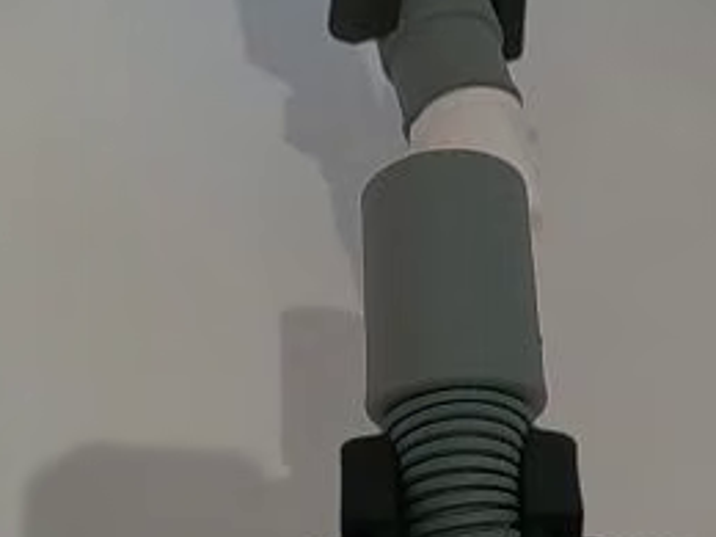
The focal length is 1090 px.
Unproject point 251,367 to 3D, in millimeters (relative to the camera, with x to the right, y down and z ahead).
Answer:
(-26, 24, 266)

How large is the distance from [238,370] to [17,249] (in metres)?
0.06

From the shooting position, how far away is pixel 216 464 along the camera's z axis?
243 millimetres

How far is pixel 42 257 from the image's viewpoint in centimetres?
24.8

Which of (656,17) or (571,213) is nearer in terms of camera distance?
(571,213)

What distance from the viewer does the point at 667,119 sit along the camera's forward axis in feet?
1.66

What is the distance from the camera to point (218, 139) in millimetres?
303

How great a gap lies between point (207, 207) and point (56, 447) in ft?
0.28

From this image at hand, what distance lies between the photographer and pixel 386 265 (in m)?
0.18

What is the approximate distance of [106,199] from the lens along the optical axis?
26.9 cm

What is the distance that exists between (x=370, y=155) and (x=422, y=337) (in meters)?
0.17

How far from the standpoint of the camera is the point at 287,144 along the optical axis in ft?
1.04

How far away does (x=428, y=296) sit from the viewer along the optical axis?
6.82 inches

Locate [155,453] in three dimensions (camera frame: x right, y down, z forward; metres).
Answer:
(-0.044, 0.040, 0.236)

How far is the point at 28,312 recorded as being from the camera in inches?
9.37

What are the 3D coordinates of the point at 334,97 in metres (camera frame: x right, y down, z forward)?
(-0.007, -0.053, 0.341)

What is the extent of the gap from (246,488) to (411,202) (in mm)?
93

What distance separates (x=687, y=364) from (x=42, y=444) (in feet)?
0.86

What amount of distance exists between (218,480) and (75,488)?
0.03m
